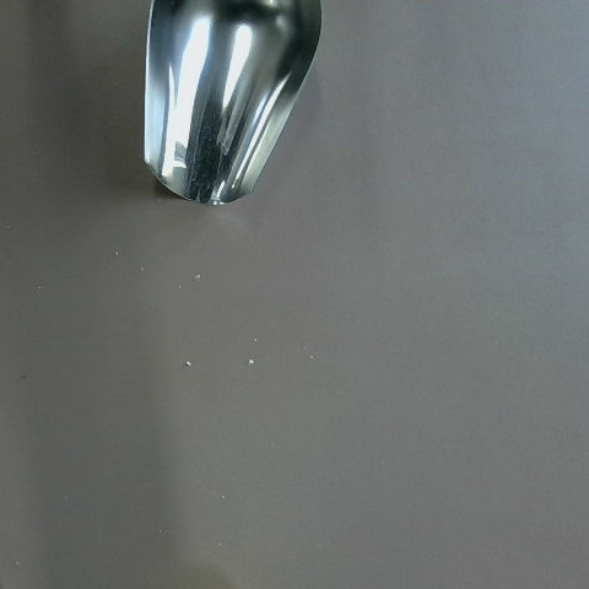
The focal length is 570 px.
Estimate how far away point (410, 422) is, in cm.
35.2
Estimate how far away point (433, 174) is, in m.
0.35
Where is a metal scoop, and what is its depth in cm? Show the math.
Pixel: (227, 60)
Edges: (147, 98), (294, 102)
Apparent span = sqrt((294 - 147)^2 + (102 - 98)^2) = 147 px
Actual span: about 8.6 cm
Depth = focal length * actual span / apparent span = 570 * 8.6 / 147 = 33.3 cm
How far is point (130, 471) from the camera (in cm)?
35.9
